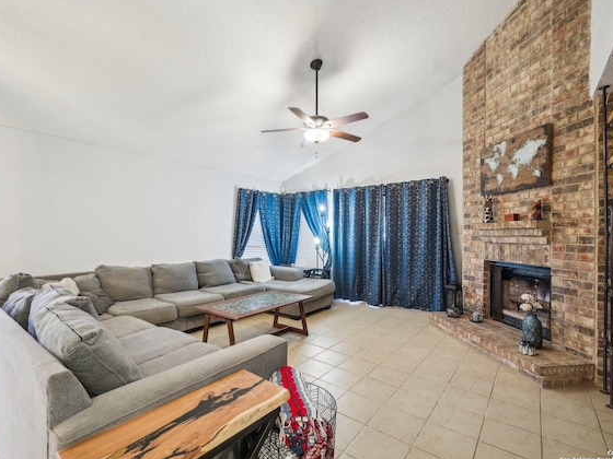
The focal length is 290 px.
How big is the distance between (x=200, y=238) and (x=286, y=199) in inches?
80.5

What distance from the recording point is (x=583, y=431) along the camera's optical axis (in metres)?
1.87

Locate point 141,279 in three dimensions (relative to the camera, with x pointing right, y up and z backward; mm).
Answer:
(-2128, -641, -3717)

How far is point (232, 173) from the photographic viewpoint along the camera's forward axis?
5.36 m

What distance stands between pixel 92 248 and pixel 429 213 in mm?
4740

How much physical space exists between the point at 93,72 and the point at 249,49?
1.40 meters

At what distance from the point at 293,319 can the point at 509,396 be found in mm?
2612

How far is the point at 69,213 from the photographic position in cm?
344

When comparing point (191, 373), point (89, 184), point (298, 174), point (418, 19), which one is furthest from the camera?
point (298, 174)

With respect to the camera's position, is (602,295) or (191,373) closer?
(191,373)

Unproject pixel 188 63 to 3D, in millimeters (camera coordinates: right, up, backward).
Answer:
(-1122, 1578, -2751)

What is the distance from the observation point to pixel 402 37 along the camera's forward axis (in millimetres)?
3179

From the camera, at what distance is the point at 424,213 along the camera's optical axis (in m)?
4.59

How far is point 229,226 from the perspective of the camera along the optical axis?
5.33 m

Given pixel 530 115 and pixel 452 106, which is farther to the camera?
pixel 452 106

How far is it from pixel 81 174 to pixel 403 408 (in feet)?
13.9

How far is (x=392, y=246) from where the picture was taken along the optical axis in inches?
195

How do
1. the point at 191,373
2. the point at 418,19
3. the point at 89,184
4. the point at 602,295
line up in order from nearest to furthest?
the point at 191,373, the point at 602,295, the point at 418,19, the point at 89,184

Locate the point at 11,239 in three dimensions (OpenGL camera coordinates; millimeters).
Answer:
(-3140, -110, -3049)

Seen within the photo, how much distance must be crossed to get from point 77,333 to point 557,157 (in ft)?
12.7

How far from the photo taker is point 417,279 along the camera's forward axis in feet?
15.3

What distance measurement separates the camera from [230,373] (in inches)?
54.4

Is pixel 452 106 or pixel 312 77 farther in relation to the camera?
pixel 452 106
